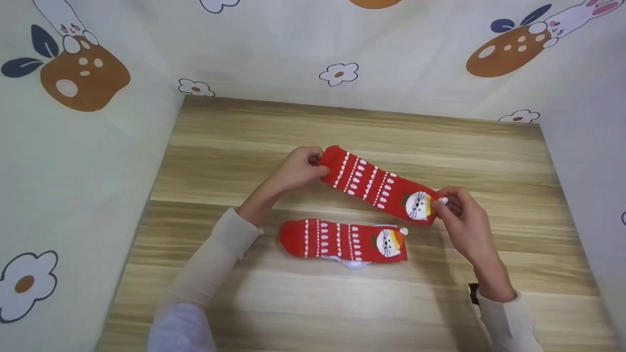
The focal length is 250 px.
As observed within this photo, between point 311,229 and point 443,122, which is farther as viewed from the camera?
point 443,122

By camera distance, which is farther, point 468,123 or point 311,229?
point 468,123

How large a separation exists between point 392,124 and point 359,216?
0.27m

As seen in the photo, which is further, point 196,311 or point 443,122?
point 443,122

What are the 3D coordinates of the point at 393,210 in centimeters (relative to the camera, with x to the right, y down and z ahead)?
(15.4, 7.4, 51.8)

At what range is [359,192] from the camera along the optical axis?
532mm

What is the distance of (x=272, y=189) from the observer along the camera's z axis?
450 mm

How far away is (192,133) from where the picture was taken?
0.65 m

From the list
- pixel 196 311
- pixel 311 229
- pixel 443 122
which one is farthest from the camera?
pixel 443 122

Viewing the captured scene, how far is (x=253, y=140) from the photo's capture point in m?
0.65

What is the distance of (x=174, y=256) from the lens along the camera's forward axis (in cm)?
51.3

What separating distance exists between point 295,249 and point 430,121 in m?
0.49

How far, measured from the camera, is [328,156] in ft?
1.69

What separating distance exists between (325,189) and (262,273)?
232 millimetres

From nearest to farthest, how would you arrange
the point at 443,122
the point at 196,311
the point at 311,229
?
the point at 196,311 < the point at 311,229 < the point at 443,122

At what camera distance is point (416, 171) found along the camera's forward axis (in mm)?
648

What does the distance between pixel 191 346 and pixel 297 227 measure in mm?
265

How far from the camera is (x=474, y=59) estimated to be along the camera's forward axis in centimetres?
51.2

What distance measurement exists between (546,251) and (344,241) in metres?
0.48

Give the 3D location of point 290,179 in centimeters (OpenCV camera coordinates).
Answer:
(-4.8, 1.0, 45.8)

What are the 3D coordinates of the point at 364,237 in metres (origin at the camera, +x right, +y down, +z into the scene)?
(0.101, 0.135, 0.545)

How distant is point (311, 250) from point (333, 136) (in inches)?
11.65

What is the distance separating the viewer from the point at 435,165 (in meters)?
0.66
